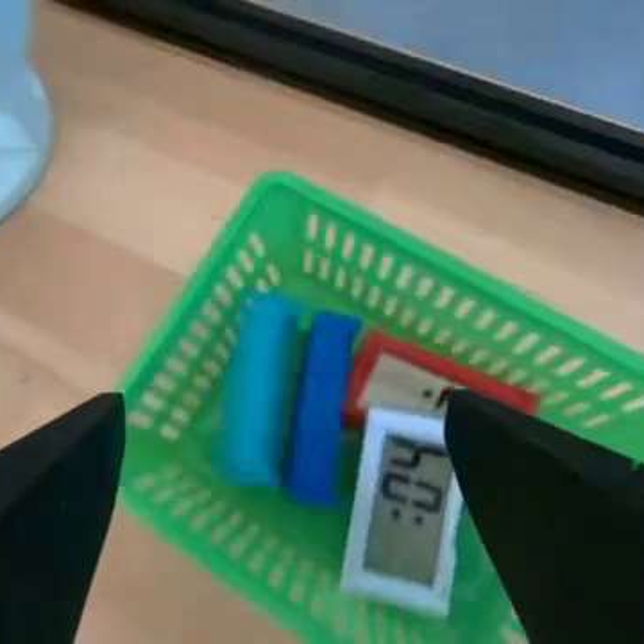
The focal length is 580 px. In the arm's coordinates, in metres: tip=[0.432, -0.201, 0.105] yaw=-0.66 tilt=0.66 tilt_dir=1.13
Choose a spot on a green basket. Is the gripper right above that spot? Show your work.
Green basket: pixel (305, 247)
Where the gripper would land: (312, 445)
Error right in the picture ≈ 0.000 m
Error up in the picture ≈ 0.070 m
Picture right, in the arm's axes = (cos(yaw), sin(yaw)) = (cos(-0.66), sin(-0.66)) = (0.790, -0.613)
Picture up, in the arm's axes = (-sin(yaw), cos(yaw)) = (0.613, 0.790)
Move = error right · picture right + error up · picture up = 0.000 · (0.790, -0.613) + 0.070 · (0.613, 0.790) = (0.043, 0.055) m
Target = tip + move = (0.432, -0.201) + (0.043, 0.055) = (0.475, -0.146) m
Distance to move = √(0.043² + 0.055²) = 0.070 m
Lined up (within 0.02 m)? 0.070 ≥ 0.02, so no
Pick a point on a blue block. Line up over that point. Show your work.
Blue block: pixel (313, 473)
Where the gripper would land: (312, 445)
Error right in the picture ≈ 0.000 m
Error up in the picture ≈ -0.009 m
Picture right, in the arm's axes = (cos(yaw), sin(yaw)) = (cos(-0.66), sin(-0.66)) = (0.790, -0.613)
Picture up, in the arm's axes = (-sin(yaw), cos(yaw)) = (0.613, 0.790)
Move = error right · picture right + error up · picture up = 0.000 · (0.790, -0.613) + (-0.009) · (0.613, 0.790) = (-0.006, -0.007) m
Target = tip + move = (0.432, -0.201) + (-0.006, -0.007) = (0.426, -0.208) m
Distance to move = √((-0.006)² + (-0.007)²) = 0.009 m
Lined up to begin with (within 0.02 m)? 0.009 < 0.02, so yes
